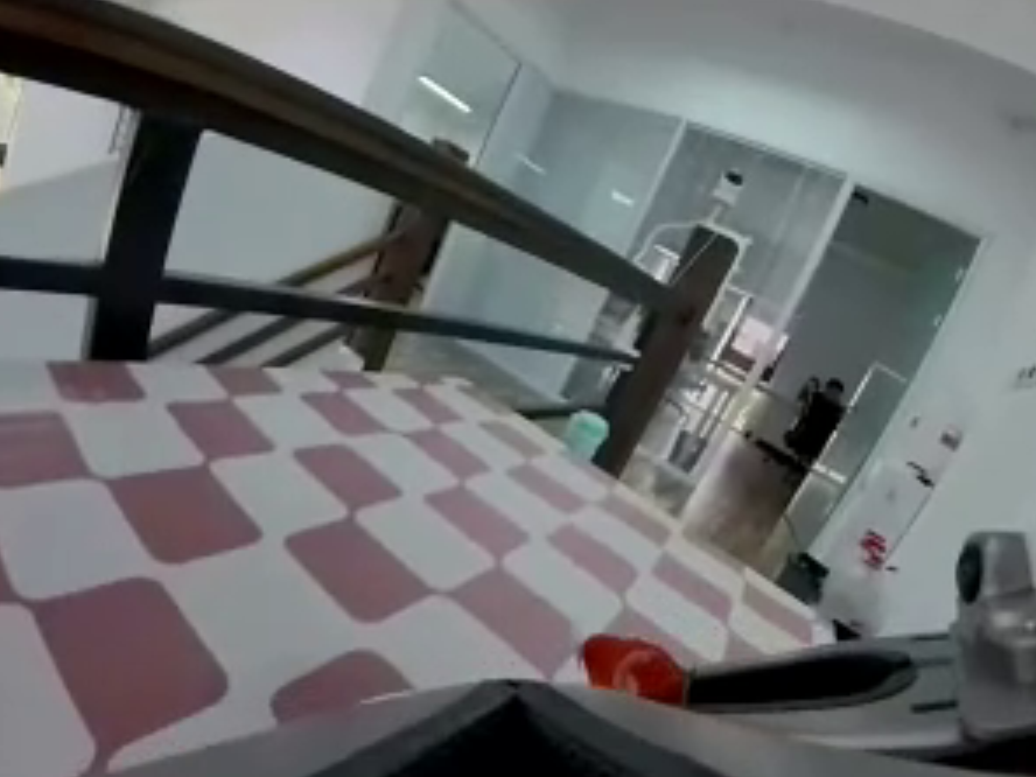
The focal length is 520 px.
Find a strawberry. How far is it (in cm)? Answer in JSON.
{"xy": [628, 666], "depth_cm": 15.0}
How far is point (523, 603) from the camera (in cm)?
34.4
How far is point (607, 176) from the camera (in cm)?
355.5
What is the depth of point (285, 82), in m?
0.413
